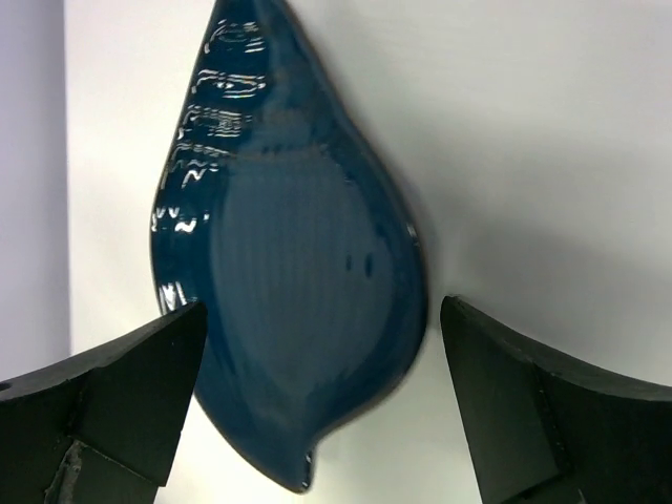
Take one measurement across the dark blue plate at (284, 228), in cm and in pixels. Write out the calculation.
Actual size ≈ 15.6 cm
Edge pixels: (200, 50), (349, 419)
Apparent size = √((349 - 200)² + (419 - 50)²) = 398 px
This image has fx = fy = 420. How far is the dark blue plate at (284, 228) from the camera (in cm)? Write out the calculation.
Depth = focal length · actual size / apparent size = 420 · 15.6 / 398 = 16.5 cm
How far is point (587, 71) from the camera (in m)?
0.111
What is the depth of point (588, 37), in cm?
11.0
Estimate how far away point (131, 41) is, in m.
0.258
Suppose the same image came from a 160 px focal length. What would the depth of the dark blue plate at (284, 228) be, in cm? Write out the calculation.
Depth = focal length · actual size / apparent size = 160 · 15.6 / 398 = 6.3 cm
